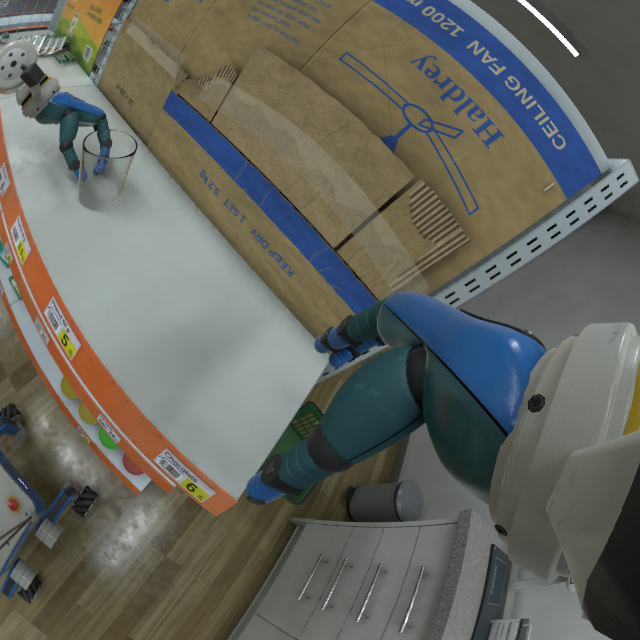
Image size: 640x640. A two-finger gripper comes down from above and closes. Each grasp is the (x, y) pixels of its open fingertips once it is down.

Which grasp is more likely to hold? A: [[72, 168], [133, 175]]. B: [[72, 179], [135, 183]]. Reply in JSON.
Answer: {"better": "A", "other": "slips"}

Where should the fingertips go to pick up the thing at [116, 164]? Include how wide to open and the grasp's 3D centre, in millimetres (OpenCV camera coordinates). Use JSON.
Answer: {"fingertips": [[72, 168], [132, 176]], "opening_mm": 88, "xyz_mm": [-277, -188, 237]}

